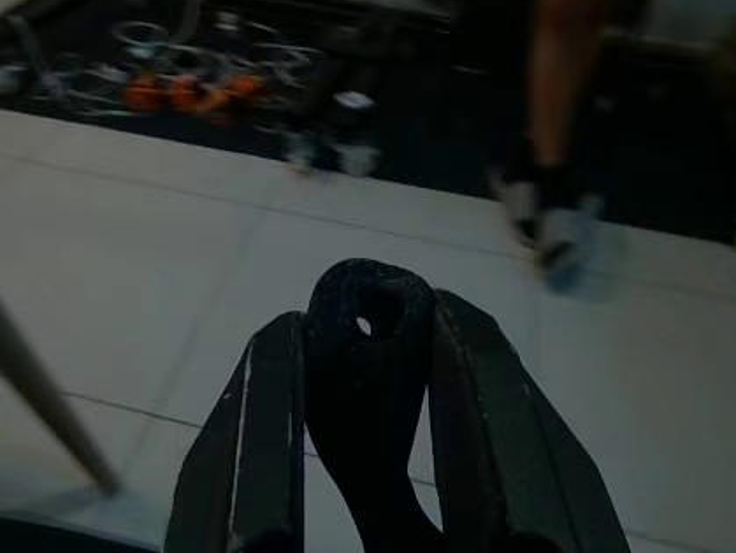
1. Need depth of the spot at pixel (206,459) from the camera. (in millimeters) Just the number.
78
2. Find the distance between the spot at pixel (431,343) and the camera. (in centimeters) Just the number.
10
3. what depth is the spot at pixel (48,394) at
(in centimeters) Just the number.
79
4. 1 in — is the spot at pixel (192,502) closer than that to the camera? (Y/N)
N.
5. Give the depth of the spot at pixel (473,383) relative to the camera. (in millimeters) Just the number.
86
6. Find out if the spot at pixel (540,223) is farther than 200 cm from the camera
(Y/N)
N.
